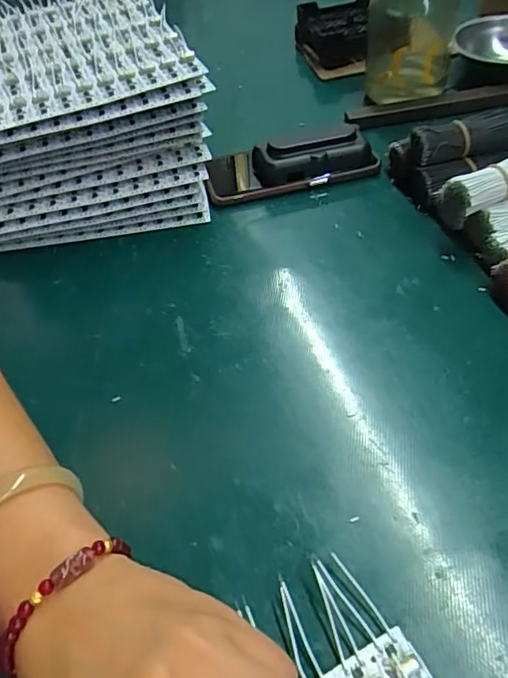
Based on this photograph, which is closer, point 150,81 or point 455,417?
point 455,417

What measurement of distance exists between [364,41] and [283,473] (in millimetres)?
535

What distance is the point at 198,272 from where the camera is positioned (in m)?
0.42

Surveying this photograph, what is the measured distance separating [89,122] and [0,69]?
0.12m

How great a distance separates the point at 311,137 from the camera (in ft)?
1.53

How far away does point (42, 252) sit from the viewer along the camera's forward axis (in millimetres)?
454

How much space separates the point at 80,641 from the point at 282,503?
128 mm

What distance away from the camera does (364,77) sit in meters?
0.62

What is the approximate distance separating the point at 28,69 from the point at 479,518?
480 mm

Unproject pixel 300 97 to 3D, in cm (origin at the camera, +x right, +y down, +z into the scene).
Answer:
(10.1, -51.9, 108.3)

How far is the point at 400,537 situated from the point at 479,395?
107mm

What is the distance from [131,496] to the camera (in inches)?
11.92

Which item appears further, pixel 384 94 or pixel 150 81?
pixel 384 94

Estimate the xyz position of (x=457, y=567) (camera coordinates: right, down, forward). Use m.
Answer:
(0.101, 0.113, 0.268)

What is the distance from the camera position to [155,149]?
445 mm

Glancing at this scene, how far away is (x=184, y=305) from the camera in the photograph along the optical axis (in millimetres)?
396

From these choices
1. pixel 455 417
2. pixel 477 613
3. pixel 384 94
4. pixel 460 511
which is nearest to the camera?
pixel 477 613

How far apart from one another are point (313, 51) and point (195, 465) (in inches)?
23.81

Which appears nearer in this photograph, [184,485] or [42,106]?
[184,485]

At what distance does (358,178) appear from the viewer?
48.6 cm

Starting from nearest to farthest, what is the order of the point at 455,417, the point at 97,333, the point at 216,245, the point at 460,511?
the point at 460,511 < the point at 455,417 < the point at 97,333 < the point at 216,245

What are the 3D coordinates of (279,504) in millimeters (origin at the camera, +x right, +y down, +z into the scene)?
(14, 91, 294)

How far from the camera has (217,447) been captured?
31.8 cm
